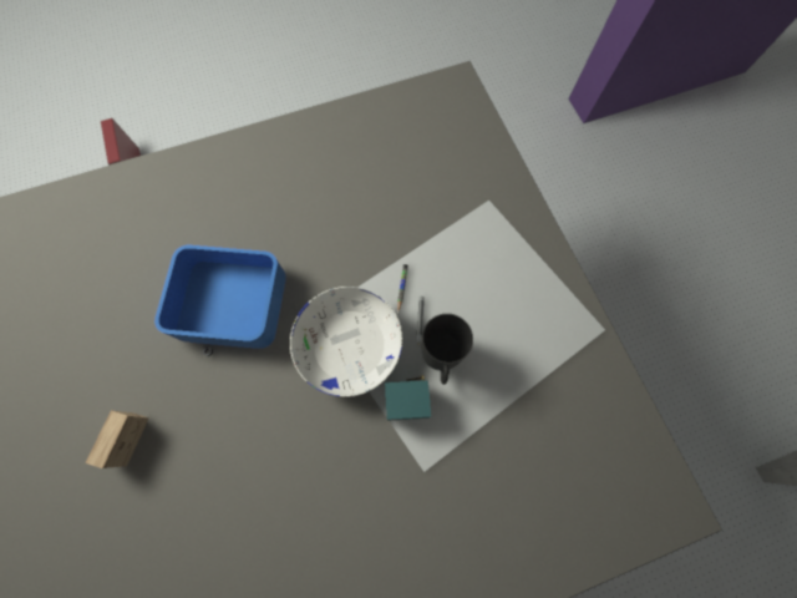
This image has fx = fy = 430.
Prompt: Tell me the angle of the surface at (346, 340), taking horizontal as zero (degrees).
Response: 0 degrees

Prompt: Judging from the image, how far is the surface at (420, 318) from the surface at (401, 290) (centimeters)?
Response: 7.0 centimeters

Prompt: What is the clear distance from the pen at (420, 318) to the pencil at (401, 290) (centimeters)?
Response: 3.2 centimeters

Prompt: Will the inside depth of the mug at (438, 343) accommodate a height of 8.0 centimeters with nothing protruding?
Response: yes

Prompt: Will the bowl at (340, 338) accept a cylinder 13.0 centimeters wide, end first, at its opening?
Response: yes

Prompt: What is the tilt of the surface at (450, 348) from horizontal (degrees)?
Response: 0 degrees

